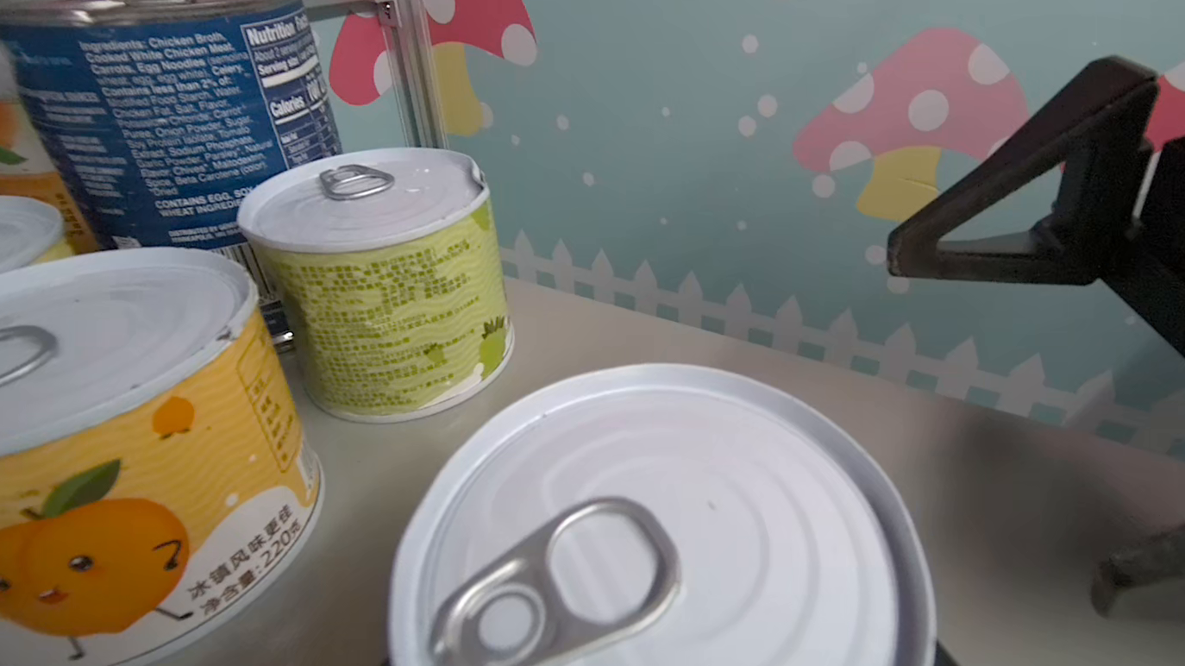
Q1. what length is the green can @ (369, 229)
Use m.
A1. 0.094

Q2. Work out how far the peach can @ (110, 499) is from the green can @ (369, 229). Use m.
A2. 0.086

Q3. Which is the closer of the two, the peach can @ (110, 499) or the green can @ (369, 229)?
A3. peach can

